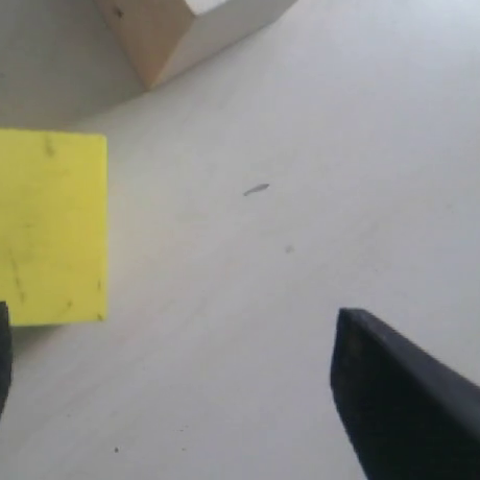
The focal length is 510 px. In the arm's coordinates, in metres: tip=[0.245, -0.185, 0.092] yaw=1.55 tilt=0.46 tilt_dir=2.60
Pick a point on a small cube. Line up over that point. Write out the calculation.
Small cube: at (169, 23)
Spot straight below the gripper: (116, 286)
Error right in the image ~ 0.009 m
Error up in the image ~ 0.095 m
Image right, in the arm's axes = (cos(yaw), sin(yaw)) = (cos(1.55), sin(1.55)) = (0.021, 1.000)
Image up, in the arm's axes = (-sin(yaw), cos(yaw)) = (-1.000, 0.021)
Move = error right * image right + error up * image up = 0.009 * (0.021, 1.000) + 0.095 * (-1.000, 0.021) = (-0.095, 0.011) m
New position = tip + move = (0.245, -0.185) + (-0.095, 0.011) = (0.150, -0.174) m
Distance to move = sqrt((-0.095)**2 + 0.011**2) = 0.096 m
Already lined up (within 0.02 m)? 0.096 >= 0.02, so no
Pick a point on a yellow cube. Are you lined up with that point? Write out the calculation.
Yellow cube: at (4, 206)
Spot straight below the gripper: (116, 286)
Error right in the image ~ -0.044 m
Error up in the image ~ 0.033 m
Image right, in the arm's axes = (cos(yaw), sin(yaw)) = (cos(1.55), sin(1.55)) = (0.021, 1.000)
Image up, in the arm's axes = (-sin(yaw), cos(yaw)) = (-1.000, 0.021)
Move = error right * image right + error up * image up = -0.044 * (0.021, 1.000) + 0.033 * (-1.000, 0.021) = (-0.034, -0.043) m
New position = tip + move = (0.245, -0.185) + (-0.034, -0.043) = (0.211, -0.228) m
Distance to move = sqrt((-0.034)**2 + (-0.043)**2) = 0.055 m
Lined up (within 0.02 m)? 0.055 >= 0.02, so no
